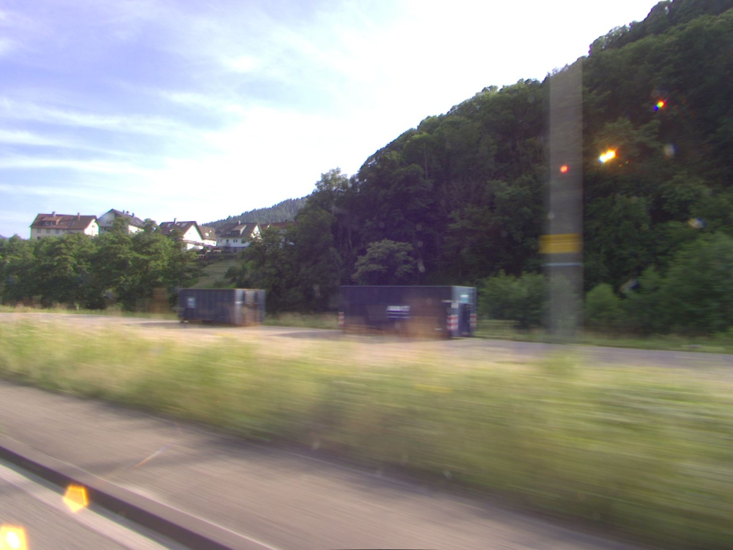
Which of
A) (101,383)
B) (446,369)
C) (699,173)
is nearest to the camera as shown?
(101,383)

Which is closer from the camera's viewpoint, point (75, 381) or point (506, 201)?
point (75, 381)

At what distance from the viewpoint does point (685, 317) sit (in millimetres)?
25460

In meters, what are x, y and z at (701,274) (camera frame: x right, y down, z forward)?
(19.59, -0.04, 25.58)

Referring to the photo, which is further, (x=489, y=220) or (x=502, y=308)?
(x=489, y=220)

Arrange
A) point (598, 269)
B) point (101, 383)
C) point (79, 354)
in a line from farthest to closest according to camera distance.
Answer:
point (598, 269), point (79, 354), point (101, 383)

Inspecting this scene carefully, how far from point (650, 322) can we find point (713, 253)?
6.42m

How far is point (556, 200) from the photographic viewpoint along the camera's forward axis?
71828 millimetres

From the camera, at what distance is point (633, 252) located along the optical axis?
5988 centimetres

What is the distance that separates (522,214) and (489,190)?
8.54 m

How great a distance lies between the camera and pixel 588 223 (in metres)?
67.8

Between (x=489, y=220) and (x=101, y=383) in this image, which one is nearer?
(x=101, y=383)

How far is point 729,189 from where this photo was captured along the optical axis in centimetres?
5636

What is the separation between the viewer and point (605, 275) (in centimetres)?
5984

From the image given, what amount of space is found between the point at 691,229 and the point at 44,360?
64761 mm

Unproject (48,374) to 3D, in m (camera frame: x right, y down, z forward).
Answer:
(-4.79, 1.44, 6.96)

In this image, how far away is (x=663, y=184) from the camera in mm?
70118

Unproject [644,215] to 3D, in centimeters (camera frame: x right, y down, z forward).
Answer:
(3865, -790, 6108)

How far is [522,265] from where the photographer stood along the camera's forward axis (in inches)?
2983

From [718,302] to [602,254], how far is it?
3821 cm

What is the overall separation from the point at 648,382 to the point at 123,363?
37.1ft

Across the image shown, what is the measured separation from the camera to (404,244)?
7657cm

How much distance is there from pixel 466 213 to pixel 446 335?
5546cm
